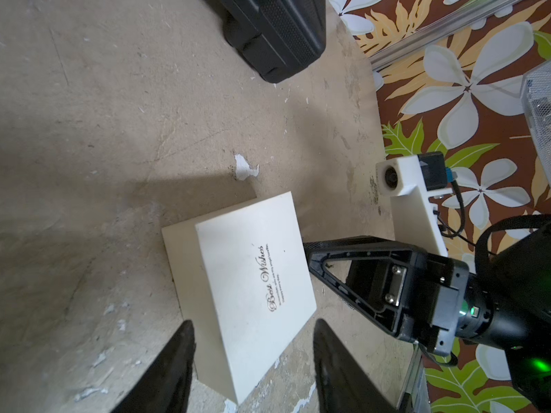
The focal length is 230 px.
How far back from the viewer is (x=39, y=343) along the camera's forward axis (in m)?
0.086

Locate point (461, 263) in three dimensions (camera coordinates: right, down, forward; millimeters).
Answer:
(129, 37, 174)

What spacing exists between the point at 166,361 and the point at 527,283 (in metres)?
0.253

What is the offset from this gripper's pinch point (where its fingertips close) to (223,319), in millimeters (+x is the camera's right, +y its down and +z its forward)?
(-19, 5, 21)

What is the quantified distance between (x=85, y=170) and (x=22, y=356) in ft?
0.244

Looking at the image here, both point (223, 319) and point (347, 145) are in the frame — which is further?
point (347, 145)

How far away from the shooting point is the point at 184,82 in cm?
15.6

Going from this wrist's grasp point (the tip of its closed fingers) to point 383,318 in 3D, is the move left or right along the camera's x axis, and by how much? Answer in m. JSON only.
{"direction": "right", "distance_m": 0.090}

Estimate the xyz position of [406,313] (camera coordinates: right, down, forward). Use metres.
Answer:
(0.098, 0.075, 0.184)

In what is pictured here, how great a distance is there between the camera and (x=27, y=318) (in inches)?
3.32

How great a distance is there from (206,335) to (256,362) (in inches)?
1.28

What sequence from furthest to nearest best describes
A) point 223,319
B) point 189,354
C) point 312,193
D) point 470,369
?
1. point 470,369
2. point 312,193
3. point 223,319
4. point 189,354

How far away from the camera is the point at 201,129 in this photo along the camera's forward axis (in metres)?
0.163

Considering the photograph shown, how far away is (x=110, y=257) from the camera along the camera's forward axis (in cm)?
11.0

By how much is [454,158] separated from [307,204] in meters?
0.540

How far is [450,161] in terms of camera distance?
615mm

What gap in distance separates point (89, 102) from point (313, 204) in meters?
0.229

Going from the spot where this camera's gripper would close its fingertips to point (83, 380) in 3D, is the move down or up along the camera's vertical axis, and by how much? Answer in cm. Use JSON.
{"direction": "down", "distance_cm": 2.3}

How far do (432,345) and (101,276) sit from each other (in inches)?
8.24

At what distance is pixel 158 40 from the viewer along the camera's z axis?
144 millimetres

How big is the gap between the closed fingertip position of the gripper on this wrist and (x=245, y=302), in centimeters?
3.5

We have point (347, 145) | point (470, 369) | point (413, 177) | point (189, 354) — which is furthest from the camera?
point (470, 369)

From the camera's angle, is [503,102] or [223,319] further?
[503,102]

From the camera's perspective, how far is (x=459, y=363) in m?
0.611

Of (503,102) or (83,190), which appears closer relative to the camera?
(83,190)

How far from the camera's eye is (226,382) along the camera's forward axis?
120 mm

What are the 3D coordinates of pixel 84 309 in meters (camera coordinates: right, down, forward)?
(-0.087, 0.044, 0.099)
